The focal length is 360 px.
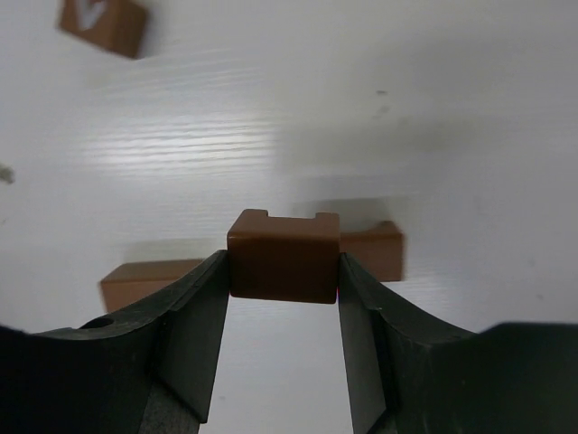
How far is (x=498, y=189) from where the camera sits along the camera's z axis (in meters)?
0.22

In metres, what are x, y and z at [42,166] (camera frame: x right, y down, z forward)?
(-0.168, -0.031, 0.232)

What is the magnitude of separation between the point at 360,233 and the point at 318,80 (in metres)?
0.09

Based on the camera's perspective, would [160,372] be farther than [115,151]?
No

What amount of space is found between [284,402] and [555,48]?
0.29 metres

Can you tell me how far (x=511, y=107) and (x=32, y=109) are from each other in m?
0.29

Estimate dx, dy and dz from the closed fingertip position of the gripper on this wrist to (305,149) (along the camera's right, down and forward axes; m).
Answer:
(0.011, -0.059, 0.071)

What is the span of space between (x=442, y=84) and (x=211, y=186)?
154 mm

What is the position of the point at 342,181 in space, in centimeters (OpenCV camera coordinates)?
(2.9, -2.1, 22.4)

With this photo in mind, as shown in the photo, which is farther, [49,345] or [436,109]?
[436,109]

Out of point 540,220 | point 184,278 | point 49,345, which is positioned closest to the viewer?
point 49,345

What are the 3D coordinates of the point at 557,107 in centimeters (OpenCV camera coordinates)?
(15.4, -6.3, 20.7)

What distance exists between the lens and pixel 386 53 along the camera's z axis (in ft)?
0.67

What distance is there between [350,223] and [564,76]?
0.491 ft

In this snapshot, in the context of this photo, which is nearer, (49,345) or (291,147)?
(49,345)

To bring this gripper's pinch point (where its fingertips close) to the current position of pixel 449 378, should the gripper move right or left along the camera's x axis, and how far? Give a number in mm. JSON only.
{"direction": "right", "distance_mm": 25}

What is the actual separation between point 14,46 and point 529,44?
0.30 m

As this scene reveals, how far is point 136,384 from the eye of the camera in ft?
0.20

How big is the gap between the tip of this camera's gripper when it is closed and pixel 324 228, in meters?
0.02

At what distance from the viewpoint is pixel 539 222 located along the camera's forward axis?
0.738ft

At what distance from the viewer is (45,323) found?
0.26 metres

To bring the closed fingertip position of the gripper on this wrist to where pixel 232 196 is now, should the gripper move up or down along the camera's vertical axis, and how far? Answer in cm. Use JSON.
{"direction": "up", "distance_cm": 3.1}

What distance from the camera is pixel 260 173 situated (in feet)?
0.74

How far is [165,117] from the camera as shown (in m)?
0.22

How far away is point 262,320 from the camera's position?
9.96 inches

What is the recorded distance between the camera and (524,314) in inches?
9.53

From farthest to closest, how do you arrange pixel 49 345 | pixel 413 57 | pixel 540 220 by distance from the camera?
pixel 540 220 > pixel 413 57 > pixel 49 345
